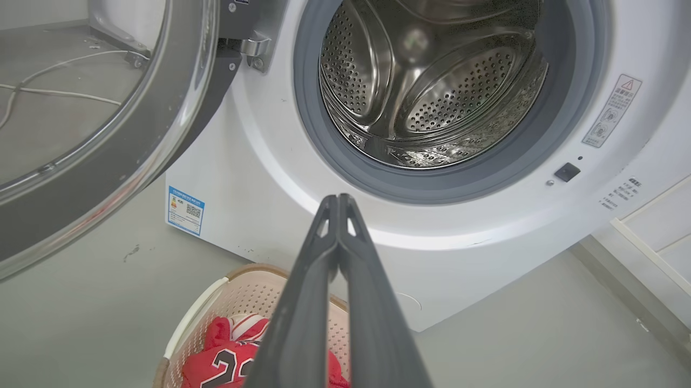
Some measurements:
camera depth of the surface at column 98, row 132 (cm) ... 20.8
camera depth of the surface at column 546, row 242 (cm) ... 38.8
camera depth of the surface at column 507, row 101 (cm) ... 64.3
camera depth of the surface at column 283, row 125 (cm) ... 37.8
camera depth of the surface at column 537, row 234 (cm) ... 38.2
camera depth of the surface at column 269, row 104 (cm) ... 36.2
